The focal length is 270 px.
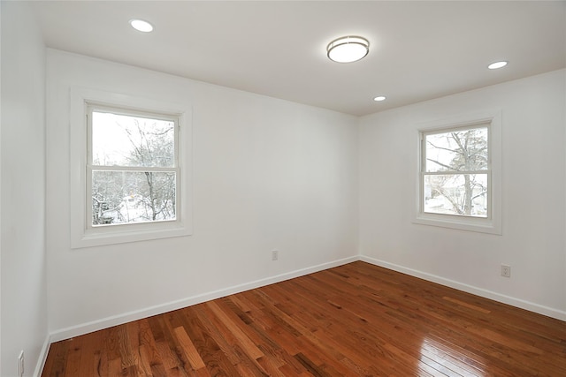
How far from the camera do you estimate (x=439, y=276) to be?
3615 mm

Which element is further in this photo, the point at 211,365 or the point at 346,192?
the point at 346,192

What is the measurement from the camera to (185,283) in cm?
294

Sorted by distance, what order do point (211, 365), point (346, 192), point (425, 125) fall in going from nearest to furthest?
point (211, 365)
point (425, 125)
point (346, 192)

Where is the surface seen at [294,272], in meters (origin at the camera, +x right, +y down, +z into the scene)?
(0.16, 1.21, 3.84)

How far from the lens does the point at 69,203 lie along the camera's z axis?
2.35 m

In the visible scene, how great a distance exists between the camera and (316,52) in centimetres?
234

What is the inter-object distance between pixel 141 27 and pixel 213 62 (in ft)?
2.22

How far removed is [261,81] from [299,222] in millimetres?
1980

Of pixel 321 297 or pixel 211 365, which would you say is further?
pixel 321 297

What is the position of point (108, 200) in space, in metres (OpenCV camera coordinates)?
(-1.71, 0.12, 2.62)

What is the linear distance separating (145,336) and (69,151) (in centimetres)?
177

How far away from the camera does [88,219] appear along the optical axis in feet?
8.24

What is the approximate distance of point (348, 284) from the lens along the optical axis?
358 cm

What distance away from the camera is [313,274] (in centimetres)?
400

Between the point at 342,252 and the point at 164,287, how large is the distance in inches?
110

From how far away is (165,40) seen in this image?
2146 mm

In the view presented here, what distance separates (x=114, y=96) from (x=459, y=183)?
13.6 ft

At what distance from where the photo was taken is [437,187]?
378 cm

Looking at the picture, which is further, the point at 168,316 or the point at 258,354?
the point at 168,316

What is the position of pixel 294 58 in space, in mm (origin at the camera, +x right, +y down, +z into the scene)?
(110, -1196, 2459)

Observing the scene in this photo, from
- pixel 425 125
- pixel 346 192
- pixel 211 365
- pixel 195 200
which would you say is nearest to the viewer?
pixel 211 365

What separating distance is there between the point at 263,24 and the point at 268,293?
2.83 m
